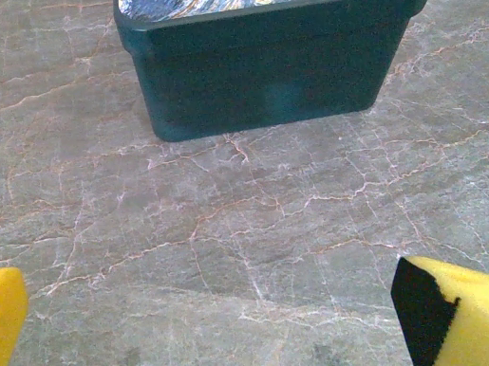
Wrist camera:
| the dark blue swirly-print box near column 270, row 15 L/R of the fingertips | Right |
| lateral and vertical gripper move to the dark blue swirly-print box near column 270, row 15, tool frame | Right: 2.3 centimeters, then up: 5.3 centimeters |
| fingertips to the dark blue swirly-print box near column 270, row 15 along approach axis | 7.7 centimeters |
